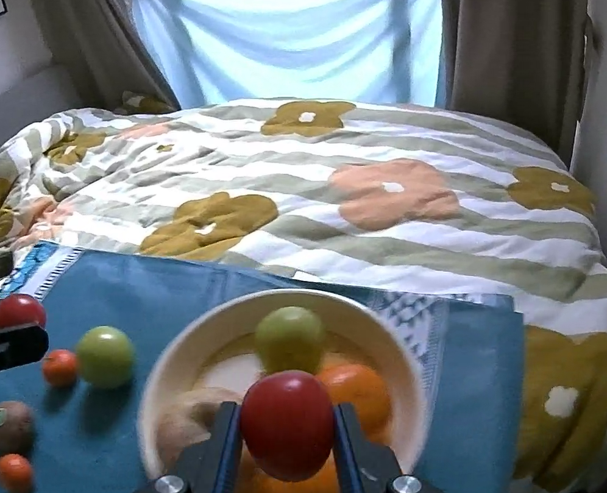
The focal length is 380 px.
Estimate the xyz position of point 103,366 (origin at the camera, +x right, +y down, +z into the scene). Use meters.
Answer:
(-0.162, 0.092, 0.261)

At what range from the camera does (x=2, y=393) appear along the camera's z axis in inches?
11.22

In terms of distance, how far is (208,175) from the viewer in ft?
3.130

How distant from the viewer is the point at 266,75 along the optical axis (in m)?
1.474

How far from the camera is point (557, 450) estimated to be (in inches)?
14.21

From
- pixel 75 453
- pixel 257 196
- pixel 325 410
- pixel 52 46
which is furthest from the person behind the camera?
pixel 52 46

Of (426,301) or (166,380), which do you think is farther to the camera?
(426,301)

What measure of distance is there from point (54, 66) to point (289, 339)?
1862 millimetres

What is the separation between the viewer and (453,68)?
115.7 cm

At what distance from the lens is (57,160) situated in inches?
42.87

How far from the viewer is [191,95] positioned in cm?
162.4

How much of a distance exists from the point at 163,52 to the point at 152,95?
22.2cm

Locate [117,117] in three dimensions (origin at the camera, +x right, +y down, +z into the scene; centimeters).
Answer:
(-76.6, -58.2, 139.3)

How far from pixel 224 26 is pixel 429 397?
5.235ft

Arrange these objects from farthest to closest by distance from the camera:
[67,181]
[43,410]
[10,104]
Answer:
[10,104] > [67,181] > [43,410]

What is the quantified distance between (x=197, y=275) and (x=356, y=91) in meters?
1.284

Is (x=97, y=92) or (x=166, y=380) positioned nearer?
(x=166, y=380)

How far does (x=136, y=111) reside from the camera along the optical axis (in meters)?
1.553

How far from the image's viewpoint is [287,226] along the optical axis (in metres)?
0.729

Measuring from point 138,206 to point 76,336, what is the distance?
0.626 m

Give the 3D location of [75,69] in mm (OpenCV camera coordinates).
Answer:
(-1064, -930, 1435)

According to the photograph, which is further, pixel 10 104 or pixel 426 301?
pixel 10 104

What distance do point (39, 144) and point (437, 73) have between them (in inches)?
56.99
